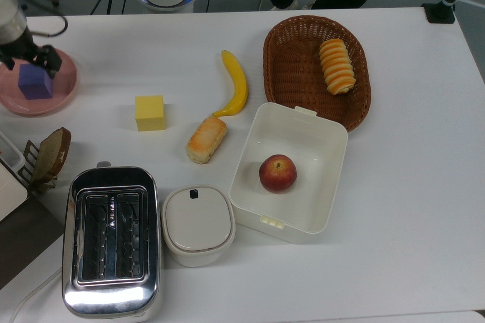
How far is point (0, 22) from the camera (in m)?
0.652
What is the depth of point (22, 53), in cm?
75.3
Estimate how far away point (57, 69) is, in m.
0.821
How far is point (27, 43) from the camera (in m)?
0.748
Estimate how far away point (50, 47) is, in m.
0.781
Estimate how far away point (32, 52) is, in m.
0.774
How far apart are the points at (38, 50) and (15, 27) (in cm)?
9.5
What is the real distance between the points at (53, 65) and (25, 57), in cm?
5.2
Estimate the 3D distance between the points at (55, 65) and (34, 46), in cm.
5.2
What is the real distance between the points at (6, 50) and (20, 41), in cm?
3.1
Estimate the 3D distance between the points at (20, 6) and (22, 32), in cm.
4.8
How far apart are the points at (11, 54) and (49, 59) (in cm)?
7.0
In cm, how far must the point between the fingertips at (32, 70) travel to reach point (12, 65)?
4.3
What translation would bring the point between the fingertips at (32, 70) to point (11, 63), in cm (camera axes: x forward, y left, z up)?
-0.9, 4.1, 1.3
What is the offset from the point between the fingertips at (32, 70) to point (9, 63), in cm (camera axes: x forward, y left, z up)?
-1.7, 4.2, 1.0
